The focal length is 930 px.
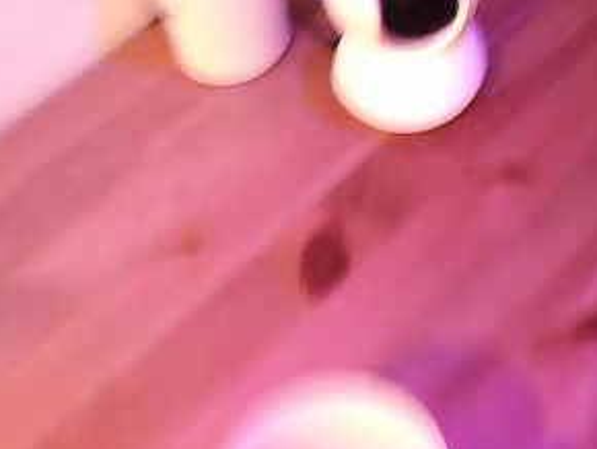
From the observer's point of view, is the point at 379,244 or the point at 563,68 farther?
the point at 563,68

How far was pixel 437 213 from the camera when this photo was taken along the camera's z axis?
0.477 metres

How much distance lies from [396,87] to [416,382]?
0.537ft

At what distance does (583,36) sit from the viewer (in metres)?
0.545

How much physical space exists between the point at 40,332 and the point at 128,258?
0.190 ft

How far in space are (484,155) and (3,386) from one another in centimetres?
26.9

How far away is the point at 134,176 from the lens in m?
0.516

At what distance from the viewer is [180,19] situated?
0.527m

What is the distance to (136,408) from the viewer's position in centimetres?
42.4

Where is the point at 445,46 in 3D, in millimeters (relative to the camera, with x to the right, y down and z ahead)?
(74, -89, 476)

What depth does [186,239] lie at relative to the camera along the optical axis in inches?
19.06

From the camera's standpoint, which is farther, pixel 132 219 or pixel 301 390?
pixel 132 219

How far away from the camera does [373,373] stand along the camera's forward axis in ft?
1.383

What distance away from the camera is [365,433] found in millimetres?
355

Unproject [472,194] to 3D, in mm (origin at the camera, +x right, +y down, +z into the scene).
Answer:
(89, -15, 481)

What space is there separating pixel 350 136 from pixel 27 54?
190 millimetres

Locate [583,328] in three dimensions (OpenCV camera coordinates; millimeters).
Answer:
(130, 48, 424)

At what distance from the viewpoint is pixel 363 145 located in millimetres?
512

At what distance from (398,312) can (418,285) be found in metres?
0.018

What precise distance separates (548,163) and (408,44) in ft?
0.319

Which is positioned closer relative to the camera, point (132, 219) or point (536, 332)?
point (536, 332)
